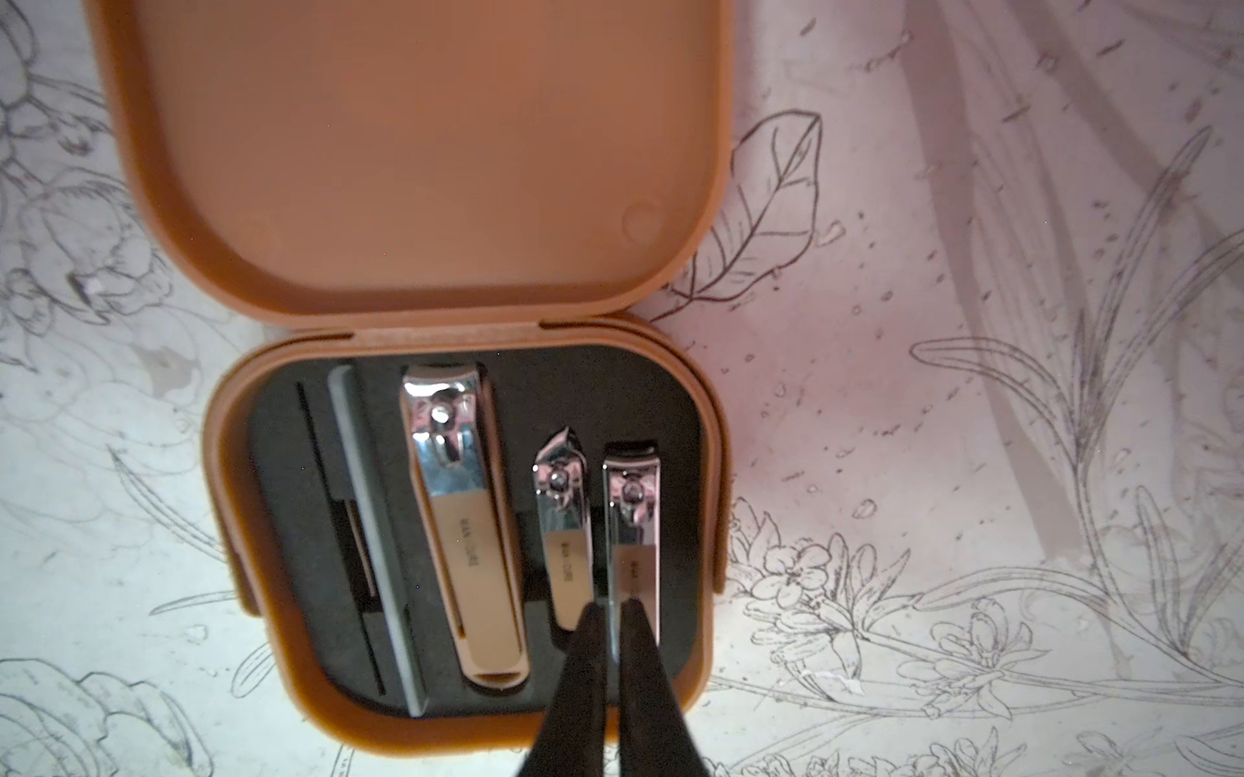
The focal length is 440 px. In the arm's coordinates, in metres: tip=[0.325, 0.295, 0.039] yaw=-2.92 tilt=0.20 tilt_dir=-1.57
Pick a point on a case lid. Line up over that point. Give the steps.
Case lid: pixel (403, 134)
Going straight down, the gripper lands at: (613, 594)
Error right in the image ≈ -0.042 m
Error up in the image ≈ 0.095 m
Image right, in the arm's axes = (cos(yaw), sin(yaw)) = (cos(-2.92), sin(-2.92)) = (-0.976, -0.220)
Image up, in the arm's axes = (-sin(yaw), cos(yaw)) = (0.220, -0.976)
Move = error right · image right + error up · image up = -0.042 · (-0.976, -0.220) + 0.095 · (0.220, -0.976) = (0.062, -0.083) m
Goal = tip + move = (0.325, 0.295) + (0.062, -0.083) = (0.387, 0.212) m
Length of the move = √(0.062² + (-0.083)²) = 0.104 m
Lined up before moving (within 0.02 m)? 0.104 ≥ 0.02, so no
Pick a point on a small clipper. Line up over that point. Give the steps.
Small clipper: pixel (632, 539)
Going straight down, the gripper lands at: (613, 594)
Error right in the image ≈ 0.004 m
Error up in the image ≈ 0.015 m
Image right, in the arm's axes = (cos(yaw), sin(yaw)) = (cos(-2.92), sin(-2.92)) = (-0.976, -0.220)
Image up, in the arm's axes = (-sin(yaw), cos(yaw)) = (0.220, -0.976)
Move = error right · image right + error up · image up = 0.004 · (-0.976, -0.220) + 0.015 · (0.220, -0.976) = (-0.001, -0.016) m
Goal = tip + move = (0.325, 0.295) + (-0.001, -0.016) = (0.324, 0.279) m
Length of the move = √((-0.001)² + (-0.016)²) = 0.016 m
Lined up before moving (within 0.02 m)? 0.016 < 0.02, so yes
